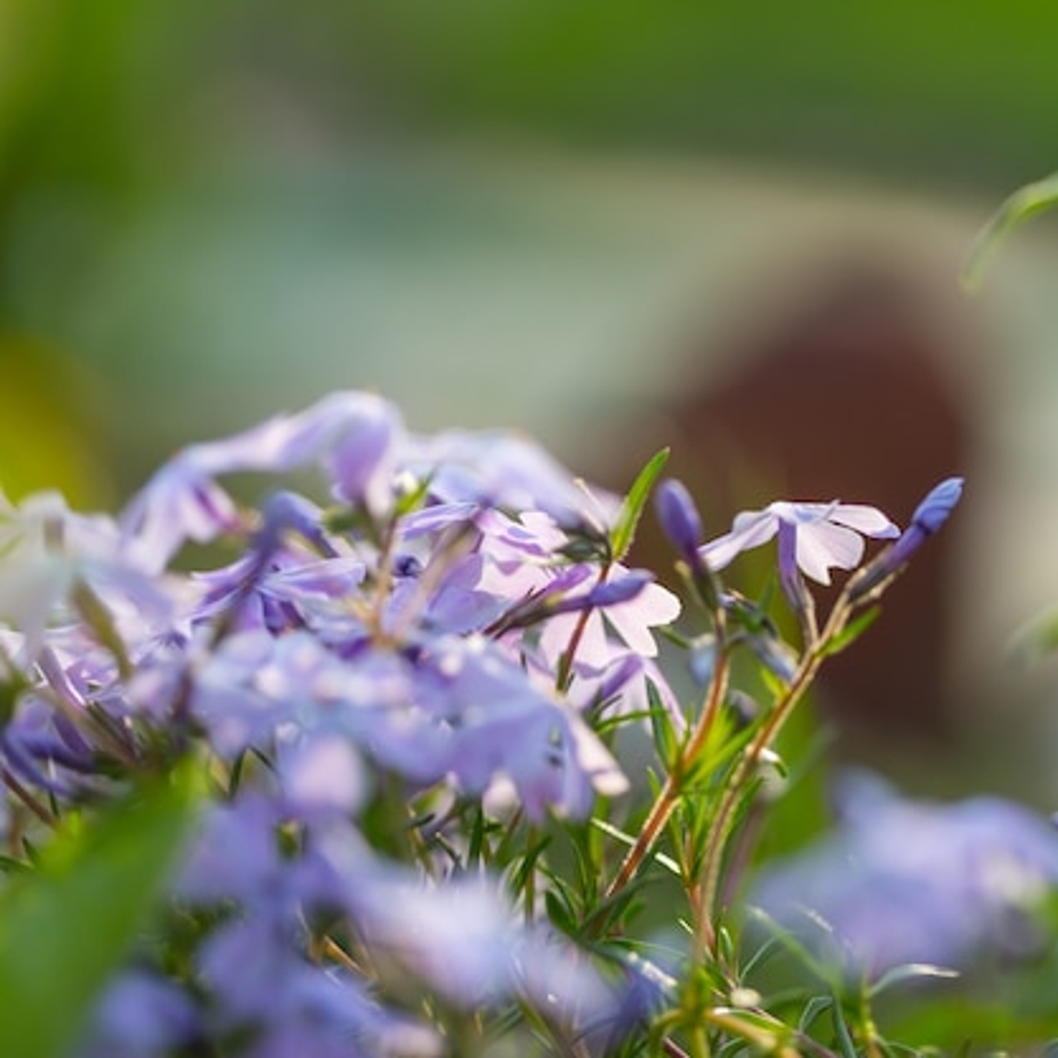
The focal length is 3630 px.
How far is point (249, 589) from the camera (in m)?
0.320
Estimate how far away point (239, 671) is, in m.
0.297
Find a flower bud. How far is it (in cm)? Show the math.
Location: (909, 539)
Endpoints: (853, 602), (962, 478)
Size in the image = √((962 - 853)² + (602 - 478)²) = 165 px
Physical size ≈ 1.5 cm
Distance from the camera = focal length · physical size / size in the image = 3630 · 1.5 / 165 = 33.0 cm
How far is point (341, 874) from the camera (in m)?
0.289
